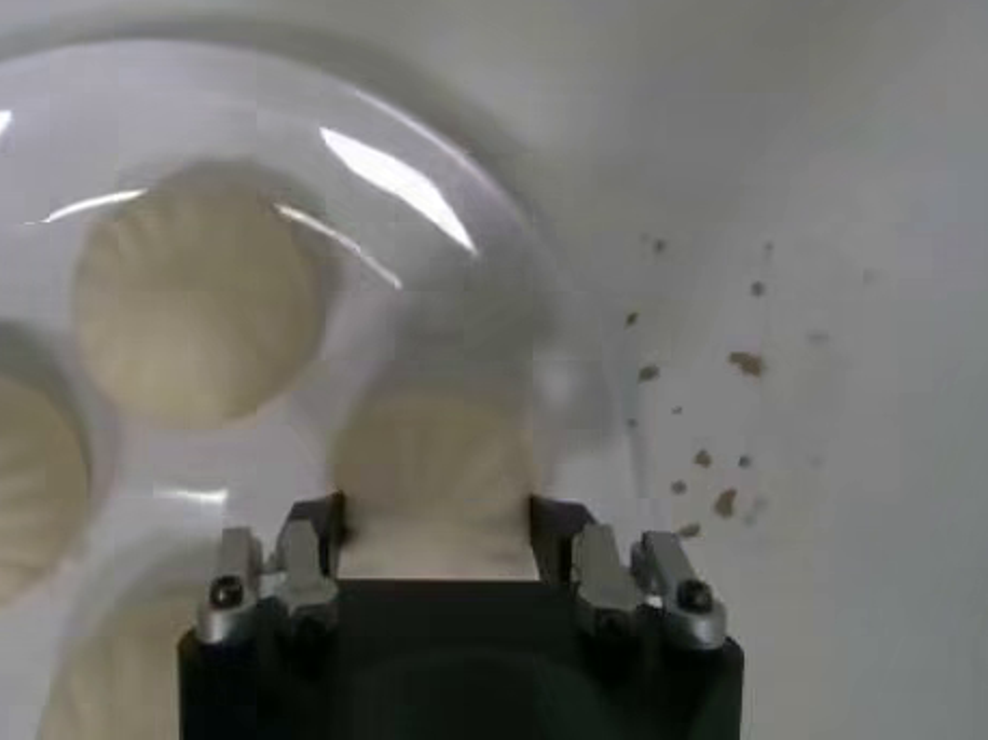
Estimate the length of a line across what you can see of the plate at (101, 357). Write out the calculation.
True span ≈ 18.3 cm
Edges: (1, 62), (178, 581)
Span in the image = √((178 - 1)² + (581 - 62)²) = 548 px
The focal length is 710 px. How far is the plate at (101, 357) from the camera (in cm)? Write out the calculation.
Distance from the camera = focal length × true span / span in the image = 710 × 18.3 / 548 = 23.7 cm
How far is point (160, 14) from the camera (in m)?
0.252
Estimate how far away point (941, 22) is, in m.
0.283
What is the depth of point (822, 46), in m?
0.278
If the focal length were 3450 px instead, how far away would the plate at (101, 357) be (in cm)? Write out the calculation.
Distance from the camera = focal length × true span / span in the image = 3450 × 18.3 / 548 = 115.2 cm
